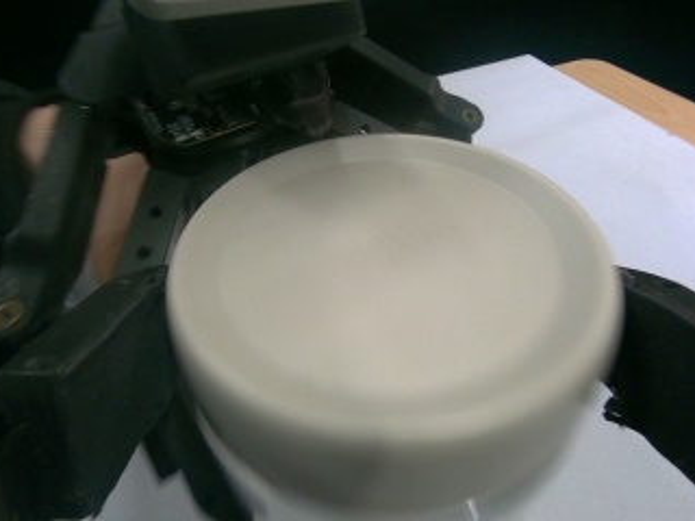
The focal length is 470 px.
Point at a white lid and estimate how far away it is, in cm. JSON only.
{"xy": [394, 283], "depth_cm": 9.0}
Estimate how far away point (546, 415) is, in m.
0.073
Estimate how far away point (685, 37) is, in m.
1.070
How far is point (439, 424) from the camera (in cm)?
7.0
